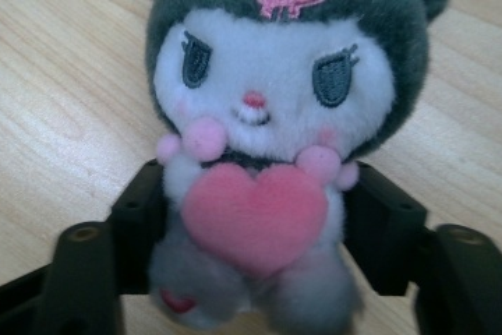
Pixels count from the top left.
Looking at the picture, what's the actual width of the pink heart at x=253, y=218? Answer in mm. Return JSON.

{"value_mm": 24}

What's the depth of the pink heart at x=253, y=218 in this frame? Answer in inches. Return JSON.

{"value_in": 2.1}

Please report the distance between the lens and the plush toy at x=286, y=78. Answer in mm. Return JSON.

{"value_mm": 59}

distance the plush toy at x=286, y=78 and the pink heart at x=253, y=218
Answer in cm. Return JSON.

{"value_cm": 2.8}

